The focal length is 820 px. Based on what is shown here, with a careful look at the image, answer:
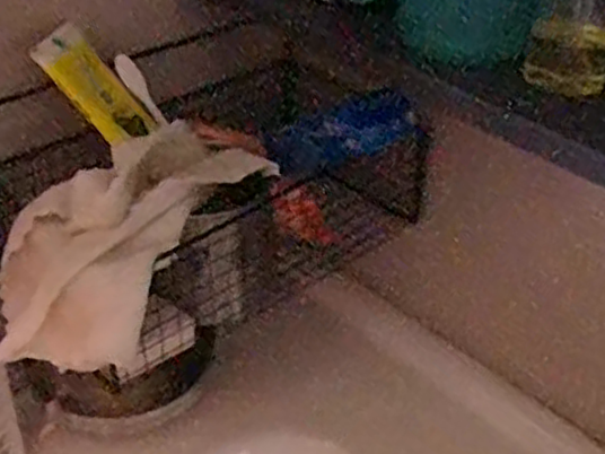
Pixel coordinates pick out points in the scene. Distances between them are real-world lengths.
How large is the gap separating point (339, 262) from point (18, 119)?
9.24 inches

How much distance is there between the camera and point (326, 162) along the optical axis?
1.778ft

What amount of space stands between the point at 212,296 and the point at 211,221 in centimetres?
5.1

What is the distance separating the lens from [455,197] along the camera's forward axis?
0.572 meters

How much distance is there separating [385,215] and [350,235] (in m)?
0.028

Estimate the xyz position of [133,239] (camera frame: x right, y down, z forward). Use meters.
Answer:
(-0.095, 0.007, 0.463)

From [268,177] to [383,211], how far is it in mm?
92

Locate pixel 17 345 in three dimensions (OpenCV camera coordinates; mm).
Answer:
(-151, 63, 432)

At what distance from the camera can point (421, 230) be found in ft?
1.889

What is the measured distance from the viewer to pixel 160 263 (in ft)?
1.516

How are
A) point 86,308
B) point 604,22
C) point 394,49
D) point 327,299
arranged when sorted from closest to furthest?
point 604,22, point 86,308, point 394,49, point 327,299

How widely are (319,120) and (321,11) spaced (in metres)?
0.069

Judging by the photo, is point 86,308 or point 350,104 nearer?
point 86,308

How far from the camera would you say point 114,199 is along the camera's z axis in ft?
1.505

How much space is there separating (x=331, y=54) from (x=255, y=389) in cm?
23.4

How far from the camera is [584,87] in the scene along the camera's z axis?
0.410 meters

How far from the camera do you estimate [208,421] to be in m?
0.567

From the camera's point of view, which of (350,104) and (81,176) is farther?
(350,104)

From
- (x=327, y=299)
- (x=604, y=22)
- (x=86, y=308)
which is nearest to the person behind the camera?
(x=604, y=22)

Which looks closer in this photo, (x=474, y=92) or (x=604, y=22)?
(x=604, y=22)

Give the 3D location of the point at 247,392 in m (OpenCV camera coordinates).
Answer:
(-0.038, 0.115, 0.573)

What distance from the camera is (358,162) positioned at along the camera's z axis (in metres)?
0.550

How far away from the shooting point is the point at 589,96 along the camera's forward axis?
1.348 feet
